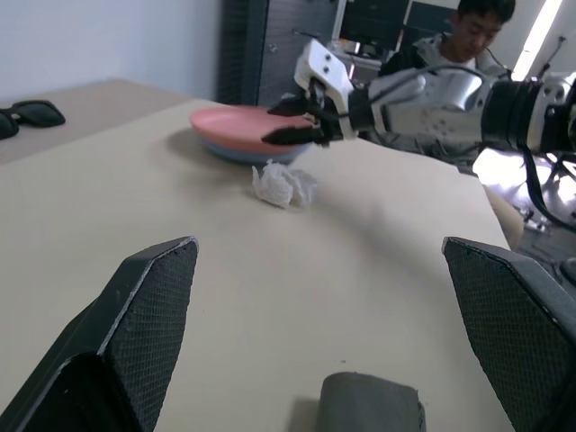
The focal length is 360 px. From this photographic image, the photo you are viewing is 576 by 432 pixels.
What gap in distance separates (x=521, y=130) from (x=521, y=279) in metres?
0.309

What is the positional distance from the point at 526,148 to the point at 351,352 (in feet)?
0.803

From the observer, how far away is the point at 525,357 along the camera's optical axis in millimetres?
67

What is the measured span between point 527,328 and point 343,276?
26.7cm

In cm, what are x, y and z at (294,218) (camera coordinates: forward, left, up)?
(41.0, -0.6, 0.1)

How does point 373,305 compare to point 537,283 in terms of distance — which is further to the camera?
point 373,305

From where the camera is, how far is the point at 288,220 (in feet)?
1.318

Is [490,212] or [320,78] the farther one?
[490,212]

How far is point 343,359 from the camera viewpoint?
249 millimetres

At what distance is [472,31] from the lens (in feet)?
3.373

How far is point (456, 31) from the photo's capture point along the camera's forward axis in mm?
1065

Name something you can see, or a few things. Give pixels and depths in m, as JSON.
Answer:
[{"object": "person", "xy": [469, 26], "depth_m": 1.026}, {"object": "light blue plate", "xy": [239, 157], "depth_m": 0.501}]

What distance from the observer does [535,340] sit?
0.064m

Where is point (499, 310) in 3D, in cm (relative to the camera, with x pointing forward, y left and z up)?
(7.5, -4.5, -2.0)

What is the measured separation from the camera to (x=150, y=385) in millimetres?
69

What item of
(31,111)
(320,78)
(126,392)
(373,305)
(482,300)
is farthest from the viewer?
(31,111)

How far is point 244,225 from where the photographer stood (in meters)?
0.379

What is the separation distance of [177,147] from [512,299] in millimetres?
518
